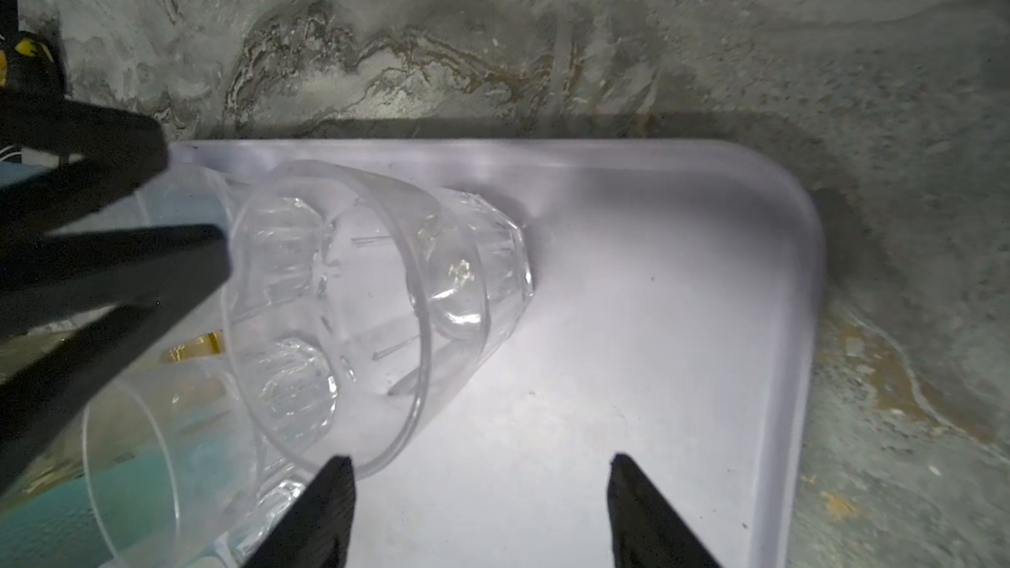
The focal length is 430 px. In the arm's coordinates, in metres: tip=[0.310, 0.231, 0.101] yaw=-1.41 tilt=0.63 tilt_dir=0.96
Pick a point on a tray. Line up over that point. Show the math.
Tray: at (653, 361)
Where the gripper would land: (588, 364)
Offset right in the picture ≈ 0.024 m
Offset up in the picture ≈ 0.005 m
Picture right, in the arm's axes = (cos(yaw), sin(yaw)) = (cos(-1.41), sin(-1.41)) = (0.160, -0.987)
Picture up, in the arm's axes = (-sin(yaw), cos(yaw)) = (0.987, 0.160)
Move = offset right × picture right + offset up × picture up = 0.024 × (0.160, -0.987) + 0.005 × (0.987, 0.160) = (0.009, -0.023) m
Target = tip + move = (0.310, 0.231) + (0.009, -0.023) = (0.319, 0.208) m
Distance to move = √(0.009² + (-0.023)²) = 0.025 m
Already lined up (within 0.02 m)? 0.025 ≥ 0.02, so no
